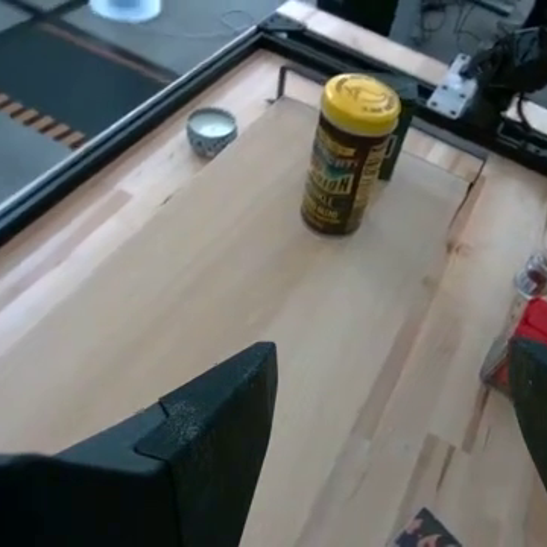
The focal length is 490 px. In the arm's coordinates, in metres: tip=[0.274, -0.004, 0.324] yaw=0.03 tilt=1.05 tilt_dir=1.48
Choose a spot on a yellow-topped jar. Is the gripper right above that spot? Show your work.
Yellow-topped jar: at (360, 101)
Spot straight below the gripper: below the picture
Gap right in the picture ≈ 0.016 m
Gap up in the picture ≈ 0.220 m
Picture right, in the arm's axes = (cos(yaw), sin(yaw)) = (cos(0.03), sin(0.03)) = (1.000, 0.030)
Picture up, in the arm's axes = (-sin(yaw), cos(yaw)) = (-0.030, 1.000)
Move = gap right × picture right + gap up × picture up = 0.016 × (1.000, 0.030) + 0.220 × (-0.030, 1.000) = (0.009, 0.220) m
Goal = tip + move = (0.274, -0.004) + (0.009, 0.220) = (0.283, 0.216) m
Length of the move = √(0.009² + 0.220²) = 0.220 m
Lined up (within 0.02 m)? 0.220 ≥ 0.02, so no
